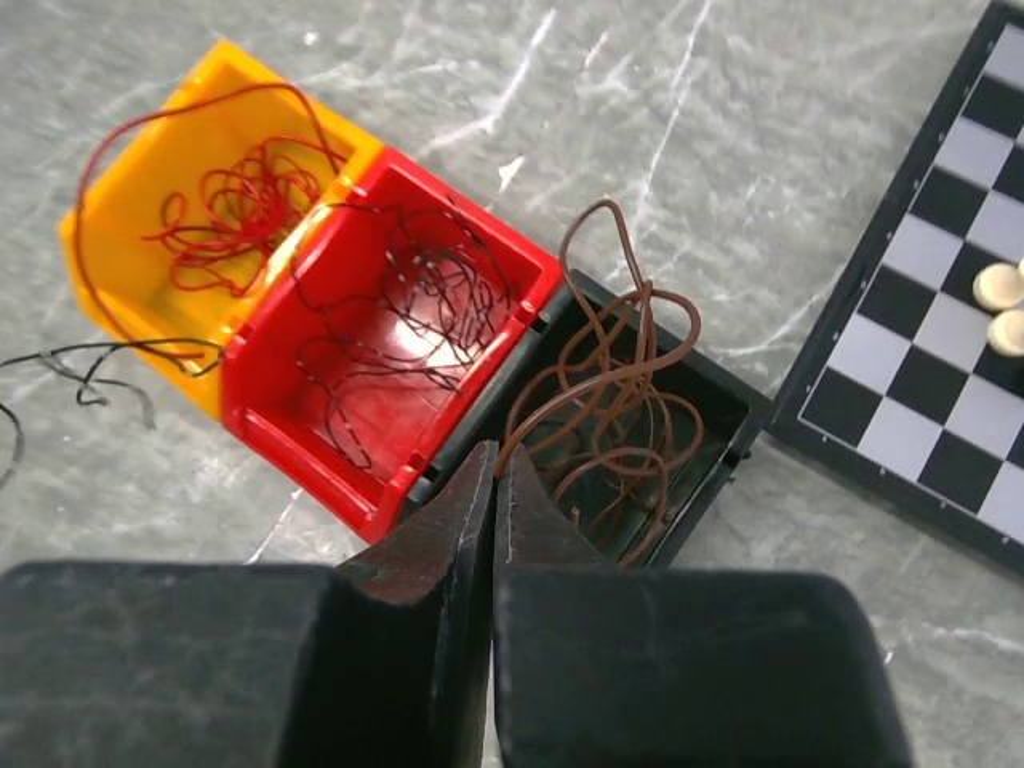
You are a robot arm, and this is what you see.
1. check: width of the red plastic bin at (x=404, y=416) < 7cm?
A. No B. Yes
A
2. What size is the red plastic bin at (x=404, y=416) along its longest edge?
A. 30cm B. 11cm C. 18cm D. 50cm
C
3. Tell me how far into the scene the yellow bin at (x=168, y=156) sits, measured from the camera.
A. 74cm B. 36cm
B
